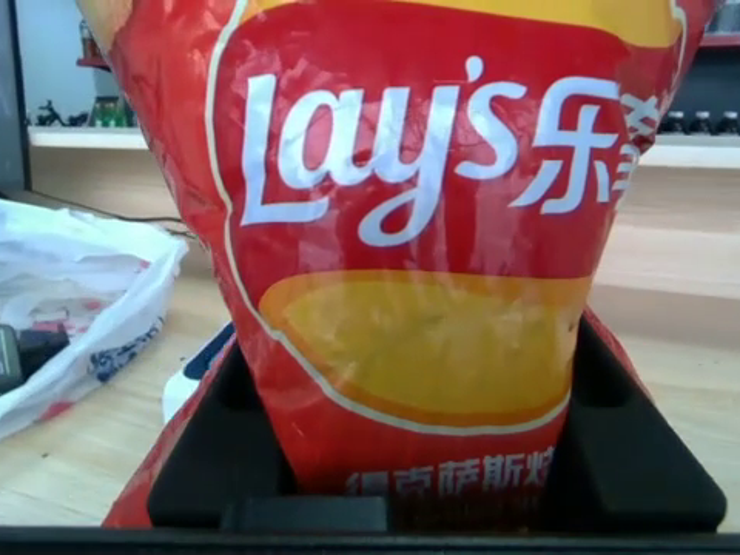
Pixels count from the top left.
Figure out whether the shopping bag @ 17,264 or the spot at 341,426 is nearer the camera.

spot at 341,426

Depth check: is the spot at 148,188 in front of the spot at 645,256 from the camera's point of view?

No

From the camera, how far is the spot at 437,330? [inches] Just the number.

2.6

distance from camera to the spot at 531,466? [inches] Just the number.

3.0

